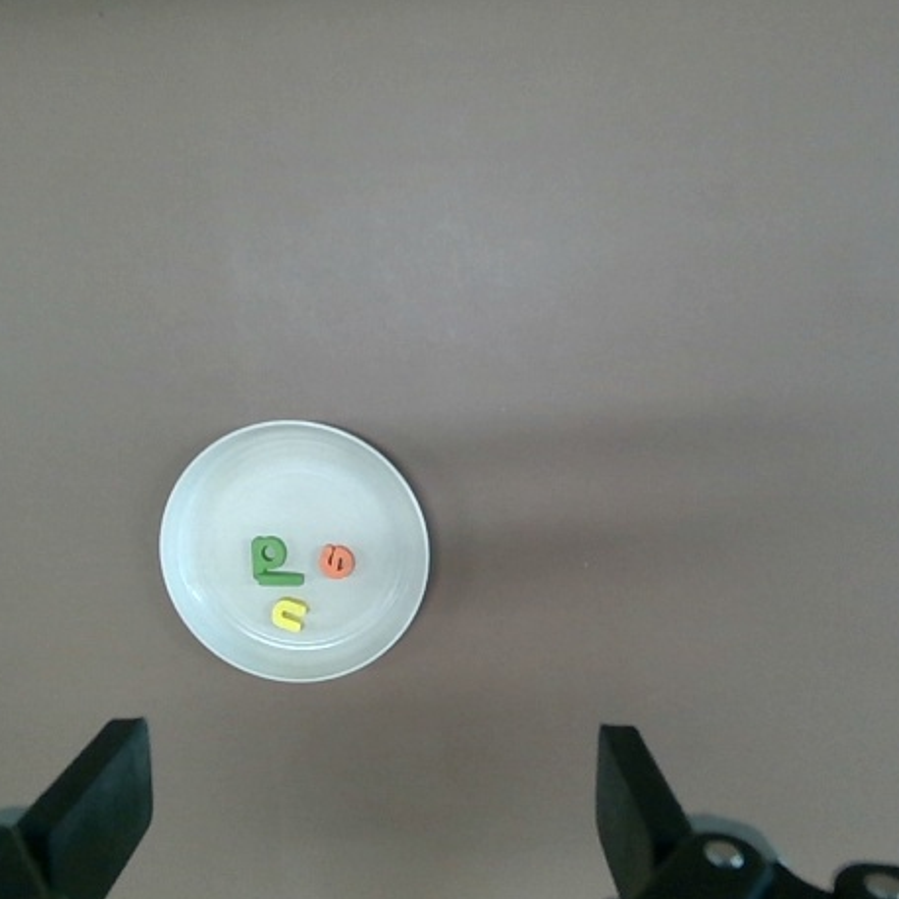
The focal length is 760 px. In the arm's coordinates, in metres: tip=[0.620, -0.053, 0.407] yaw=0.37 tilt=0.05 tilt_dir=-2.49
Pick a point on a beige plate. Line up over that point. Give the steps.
Beige plate: pixel (211, 521)
Where the gripper would land: (439, 471)
Error right in the image ~ -0.172 m
Error up in the image ~ -0.038 m
Image right, in the arm's axes = (cos(yaw), sin(yaw)) = (cos(0.37), sin(0.37)) = (0.932, 0.362)
Image up, in the arm's axes = (-sin(yaw), cos(yaw)) = (-0.362, 0.932)
Move = error right * image right + error up * image up = -0.172 * (0.932, 0.362) + (-0.038) * (-0.362, 0.932) = (-0.147, -0.098) m
Goal = tip + move = (0.620, -0.053) + (-0.147, -0.098) = (0.473, -0.151) m
Distance to move = sqrt((-0.147)**2 + (-0.098)**2) = 0.177 m
Already lined up (within 0.02 m)? 0.177 >= 0.02, so no
